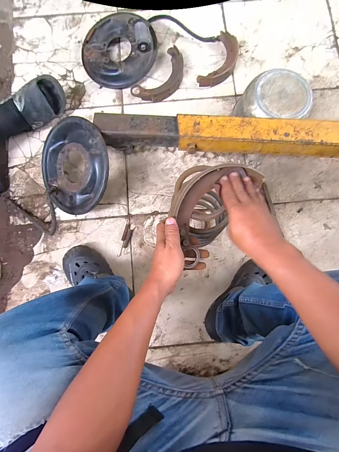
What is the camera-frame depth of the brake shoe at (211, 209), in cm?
41.1
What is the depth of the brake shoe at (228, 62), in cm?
79.6
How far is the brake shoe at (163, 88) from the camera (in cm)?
79.1
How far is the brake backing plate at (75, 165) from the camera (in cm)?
66.3
